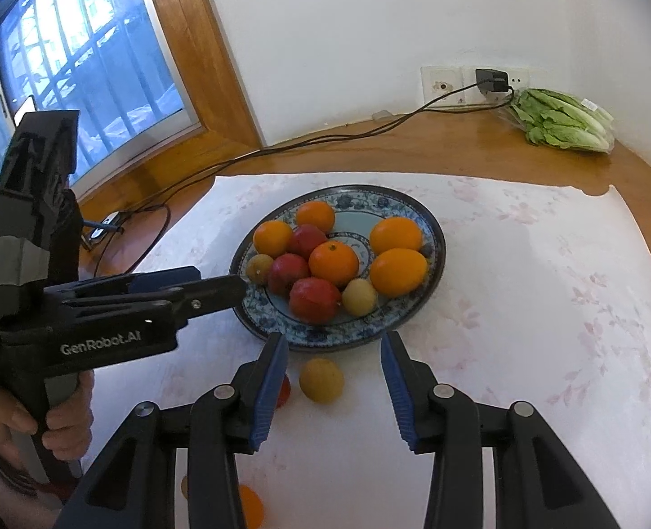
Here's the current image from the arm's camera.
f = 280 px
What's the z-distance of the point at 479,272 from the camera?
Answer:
That's 18.8 cm.
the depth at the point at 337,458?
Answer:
Its depth is about 13.0 cm.
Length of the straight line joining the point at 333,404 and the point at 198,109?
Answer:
The distance is about 53.0 cm.
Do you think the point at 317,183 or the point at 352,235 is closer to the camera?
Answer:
The closer one is the point at 352,235.
